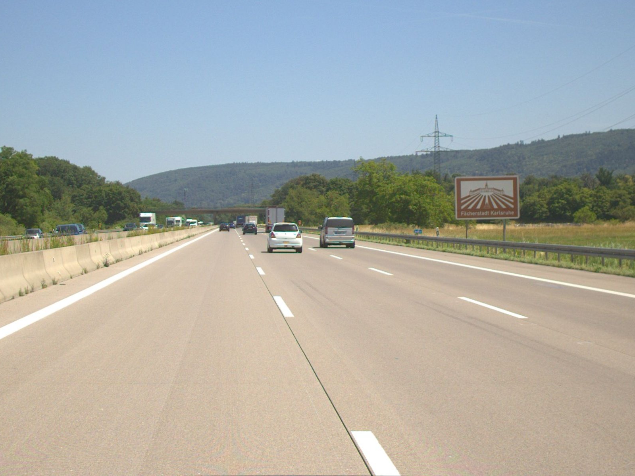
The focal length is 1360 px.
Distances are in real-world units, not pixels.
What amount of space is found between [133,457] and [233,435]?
117 cm

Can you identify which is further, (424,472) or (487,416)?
(487,416)

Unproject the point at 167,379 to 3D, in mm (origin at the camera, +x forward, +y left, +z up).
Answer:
(13155, 1453, -1362)

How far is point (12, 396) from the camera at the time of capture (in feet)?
38.5

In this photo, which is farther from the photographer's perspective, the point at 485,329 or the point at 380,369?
the point at 485,329

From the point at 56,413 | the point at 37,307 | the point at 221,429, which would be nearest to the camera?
the point at 221,429

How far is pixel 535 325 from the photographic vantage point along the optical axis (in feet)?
67.3

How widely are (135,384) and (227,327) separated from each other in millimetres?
7102

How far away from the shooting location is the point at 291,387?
1264cm

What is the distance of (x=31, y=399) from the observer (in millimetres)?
11644

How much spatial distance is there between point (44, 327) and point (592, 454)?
11.9 meters

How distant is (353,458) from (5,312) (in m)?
14.7

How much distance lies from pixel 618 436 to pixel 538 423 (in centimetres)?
77

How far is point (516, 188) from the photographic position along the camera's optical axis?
77272 millimetres

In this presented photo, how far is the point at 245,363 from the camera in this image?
48.6 ft

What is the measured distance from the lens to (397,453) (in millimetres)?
9085

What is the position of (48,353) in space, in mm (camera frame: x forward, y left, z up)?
(15540, 3084, -1314)

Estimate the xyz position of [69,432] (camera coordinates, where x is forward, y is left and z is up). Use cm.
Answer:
(985, 180, -140)

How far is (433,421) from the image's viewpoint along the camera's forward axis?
1056 cm

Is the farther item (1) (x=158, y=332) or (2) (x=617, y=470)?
(1) (x=158, y=332)

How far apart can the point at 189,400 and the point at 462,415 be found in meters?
2.38

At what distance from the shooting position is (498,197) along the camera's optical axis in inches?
3043

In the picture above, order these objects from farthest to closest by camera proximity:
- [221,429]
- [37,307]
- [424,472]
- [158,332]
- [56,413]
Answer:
1. [37,307]
2. [158,332]
3. [56,413]
4. [221,429]
5. [424,472]
